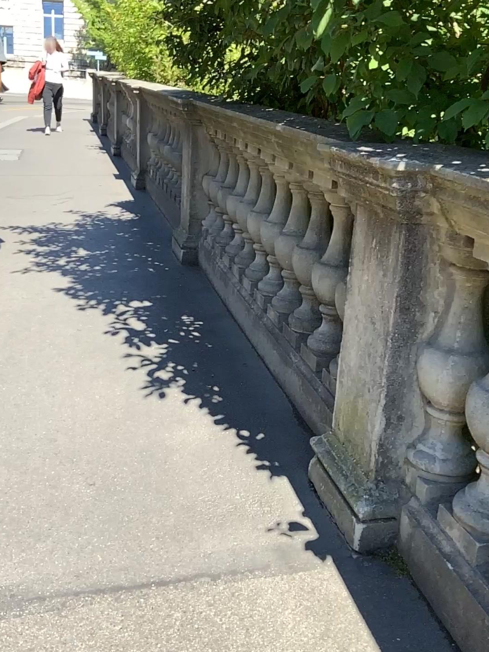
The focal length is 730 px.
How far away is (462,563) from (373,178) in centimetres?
96

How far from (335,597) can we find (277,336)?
4.73ft

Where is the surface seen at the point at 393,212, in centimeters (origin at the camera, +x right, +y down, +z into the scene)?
(37, -28, 184)

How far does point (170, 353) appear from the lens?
3.38m

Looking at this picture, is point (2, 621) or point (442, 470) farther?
point (442, 470)

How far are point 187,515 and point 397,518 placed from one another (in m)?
0.62

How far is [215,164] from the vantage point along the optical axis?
14.5 feet

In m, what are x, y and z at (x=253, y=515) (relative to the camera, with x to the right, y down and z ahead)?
(0.03, 0.56, 2.18)

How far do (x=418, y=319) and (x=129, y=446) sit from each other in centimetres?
116

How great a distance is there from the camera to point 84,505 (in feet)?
7.22

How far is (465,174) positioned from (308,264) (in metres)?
1.39

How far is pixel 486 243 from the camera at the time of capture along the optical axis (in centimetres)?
158

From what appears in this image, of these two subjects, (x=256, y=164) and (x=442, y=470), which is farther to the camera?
(x=256, y=164)

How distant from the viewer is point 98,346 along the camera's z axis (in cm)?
342

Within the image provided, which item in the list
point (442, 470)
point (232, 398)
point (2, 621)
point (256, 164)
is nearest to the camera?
point (2, 621)

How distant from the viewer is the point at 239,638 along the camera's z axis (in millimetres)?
1709

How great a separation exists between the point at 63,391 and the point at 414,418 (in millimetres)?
1542

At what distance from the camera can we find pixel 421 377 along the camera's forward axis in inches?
76.3

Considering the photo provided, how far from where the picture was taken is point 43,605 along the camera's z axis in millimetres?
1797

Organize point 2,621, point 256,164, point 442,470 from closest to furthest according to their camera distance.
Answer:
point 2,621, point 442,470, point 256,164

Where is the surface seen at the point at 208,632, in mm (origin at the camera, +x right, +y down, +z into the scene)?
(-86, 725, 1726)

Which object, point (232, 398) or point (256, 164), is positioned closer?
point (232, 398)

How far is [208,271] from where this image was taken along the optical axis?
15.2ft
